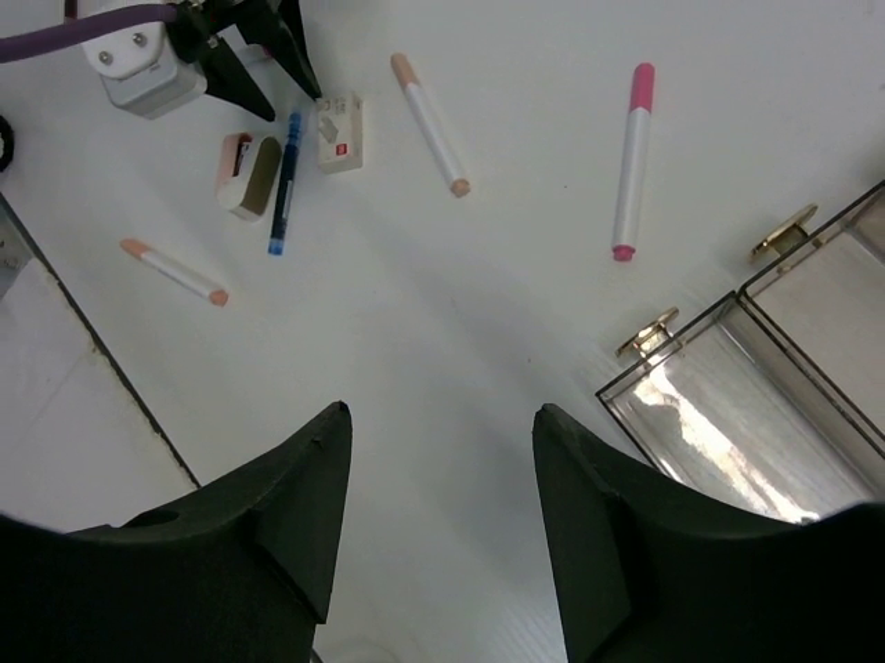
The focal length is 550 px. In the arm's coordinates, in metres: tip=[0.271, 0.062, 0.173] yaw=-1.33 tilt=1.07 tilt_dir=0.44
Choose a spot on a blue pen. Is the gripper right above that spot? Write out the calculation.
Blue pen: pixel (291, 158)
Spot straight below the gripper: (556, 425)
Gap right in the image ≈ -0.191 m
Gap up in the image ≈ 0.204 m
Image right, in the arm's axes = (cos(yaw), sin(yaw)) = (cos(-1.33), sin(-1.33)) = (0.238, -0.971)
Image up, in the arm's axes = (-sin(yaw), cos(yaw)) = (0.971, 0.238)
Move = gap right · image right + gap up · image up = -0.191 · (0.238, -0.971) + 0.204 · (0.971, 0.238) = (0.153, 0.234) m
Goal = tip + move = (0.271, 0.062) + (0.153, 0.234) = (0.424, 0.296) m
Length of the move = √(0.153² + 0.234²) = 0.280 m
Lined up (within 0.02 m)? 0.280 ≥ 0.02, so no
